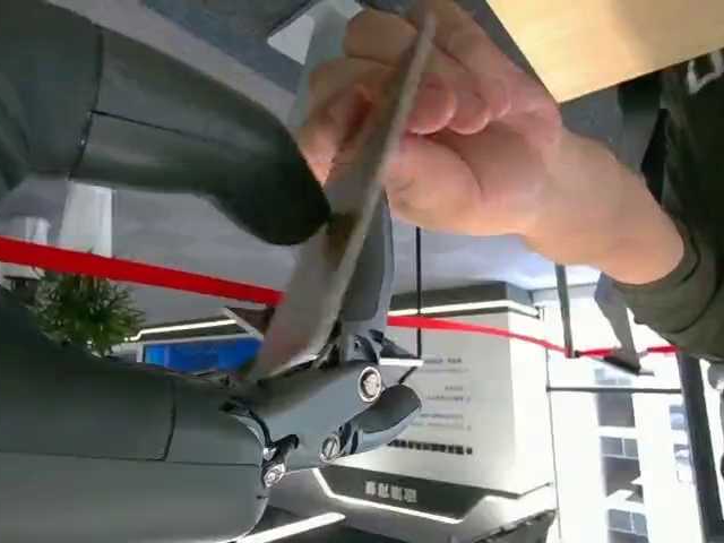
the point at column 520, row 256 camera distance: 4.36 m
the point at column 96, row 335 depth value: 2.48 m
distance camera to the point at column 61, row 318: 2.46 m
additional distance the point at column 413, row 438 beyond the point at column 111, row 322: 2.61 m
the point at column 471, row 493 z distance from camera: 4.72 m
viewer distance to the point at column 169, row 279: 1.17 m
